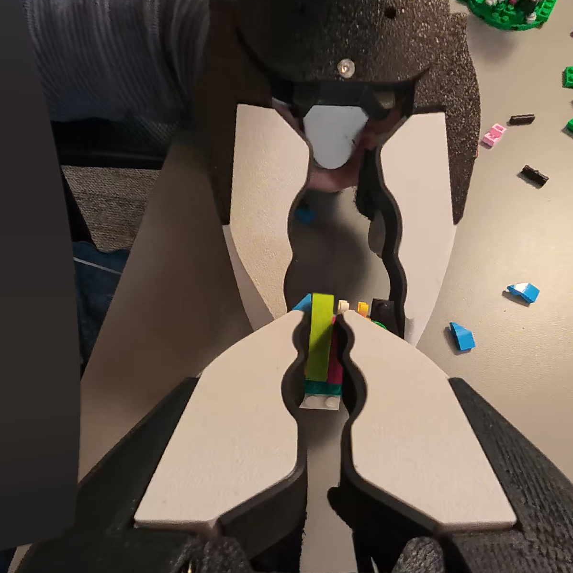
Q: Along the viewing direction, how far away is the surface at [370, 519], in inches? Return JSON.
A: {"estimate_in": 2.5}
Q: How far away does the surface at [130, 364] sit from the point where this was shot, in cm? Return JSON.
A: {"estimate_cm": 19.6}
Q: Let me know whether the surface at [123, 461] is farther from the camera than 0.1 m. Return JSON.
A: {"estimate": false}
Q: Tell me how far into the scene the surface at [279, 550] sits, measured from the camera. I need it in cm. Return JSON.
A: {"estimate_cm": 15.0}
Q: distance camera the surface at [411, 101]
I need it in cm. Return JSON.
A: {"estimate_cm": 14.8}
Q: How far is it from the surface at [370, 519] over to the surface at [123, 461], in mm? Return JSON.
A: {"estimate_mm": 47}
